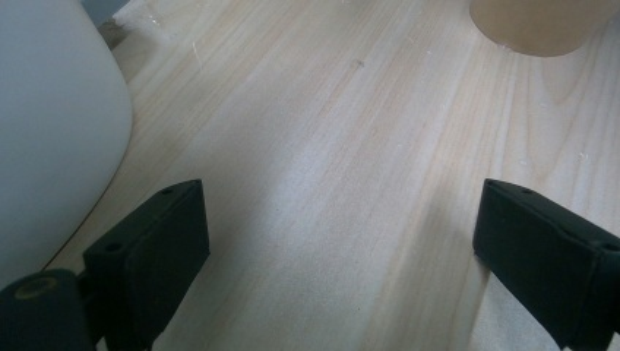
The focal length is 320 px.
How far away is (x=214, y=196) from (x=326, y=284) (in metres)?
0.05

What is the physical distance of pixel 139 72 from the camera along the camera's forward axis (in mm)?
136

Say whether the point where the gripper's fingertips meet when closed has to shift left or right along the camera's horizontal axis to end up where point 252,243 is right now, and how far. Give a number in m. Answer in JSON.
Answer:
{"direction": "left", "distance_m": 0.028}

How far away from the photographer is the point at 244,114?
12.6 centimetres

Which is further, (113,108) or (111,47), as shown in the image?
(111,47)

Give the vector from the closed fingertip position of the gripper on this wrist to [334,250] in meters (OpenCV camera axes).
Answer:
(-0.002, 0.016, -0.012)

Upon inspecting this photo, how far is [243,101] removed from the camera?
0.424 ft

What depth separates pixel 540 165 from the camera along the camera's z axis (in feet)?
0.39

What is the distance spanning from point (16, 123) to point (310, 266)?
0.08 metres

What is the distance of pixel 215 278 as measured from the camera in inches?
3.80

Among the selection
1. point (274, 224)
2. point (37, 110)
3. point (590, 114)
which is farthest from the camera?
point (590, 114)

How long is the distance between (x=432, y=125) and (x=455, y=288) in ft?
0.20

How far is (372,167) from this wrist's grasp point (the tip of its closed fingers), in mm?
17

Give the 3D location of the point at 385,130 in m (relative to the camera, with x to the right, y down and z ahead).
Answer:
(0.029, -0.017, 0.124)

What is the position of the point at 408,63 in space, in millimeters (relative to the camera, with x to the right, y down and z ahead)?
(44, -50, 141)

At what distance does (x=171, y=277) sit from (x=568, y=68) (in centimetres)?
17.9

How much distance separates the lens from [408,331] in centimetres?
9.1

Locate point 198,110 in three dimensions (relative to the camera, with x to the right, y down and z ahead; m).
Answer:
(-0.045, -0.026, 0.127)

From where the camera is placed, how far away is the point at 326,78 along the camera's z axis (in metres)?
0.14

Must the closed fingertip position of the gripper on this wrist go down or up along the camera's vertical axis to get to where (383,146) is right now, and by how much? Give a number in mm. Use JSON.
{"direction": "up", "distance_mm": 18}

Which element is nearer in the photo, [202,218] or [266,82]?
[202,218]

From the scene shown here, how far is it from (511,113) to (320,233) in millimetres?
94

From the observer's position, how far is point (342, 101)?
13.0cm

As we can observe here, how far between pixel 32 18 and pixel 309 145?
0.272ft

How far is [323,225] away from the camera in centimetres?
10.5

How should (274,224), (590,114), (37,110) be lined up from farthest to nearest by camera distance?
(590,114) → (274,224) → (37,110)

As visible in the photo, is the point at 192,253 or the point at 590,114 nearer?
the point at 192,253
